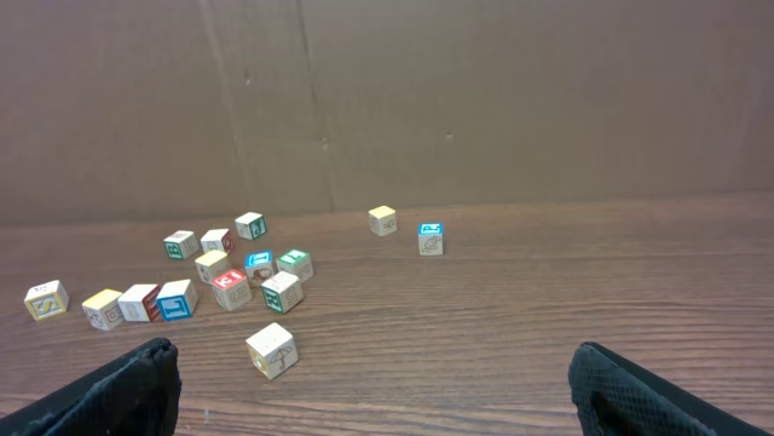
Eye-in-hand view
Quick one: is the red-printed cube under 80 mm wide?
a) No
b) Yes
b
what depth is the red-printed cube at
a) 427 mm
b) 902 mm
a
